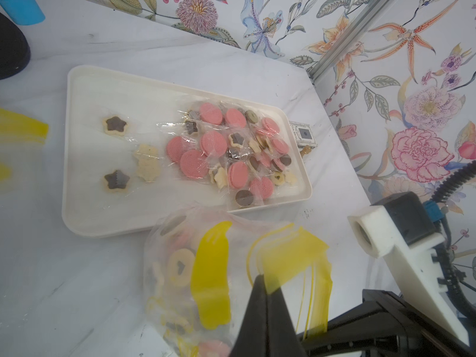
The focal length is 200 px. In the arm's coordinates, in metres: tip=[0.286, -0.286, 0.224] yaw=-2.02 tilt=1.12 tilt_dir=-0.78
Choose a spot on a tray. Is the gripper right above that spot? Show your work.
Tray: pixel (98, 214)
Spot straight below the gripper: (171, 299)
Error right in the picture ≈ -0.100 m
Error up in the picture ≈ 0.078 m
Picture right, in the arm's axes = (cos(yaw), sin(yaw)) = (cos(-2.02), sin(-2.02)) = (-0.434, -0.901)
Picture up, in the arm's axes = (-sin(yaw), cos(yaw)) = (0.901, -0.434)
Move = error right × picture right + error up × picture up = -0.100 × (-0.434, -0.901) + 0.078 × (0.901, -0.434) = (0.114, 0.056) m
Target = tip + move = (0.286, -0.286) + (0.114, 0.056) = (0.400, -0.230) m
Length of the move = √(0.114² + 0.056²) = 0.127 m
Lined up (within 0.02 m)? 0.127 ≥ 0.02, so no
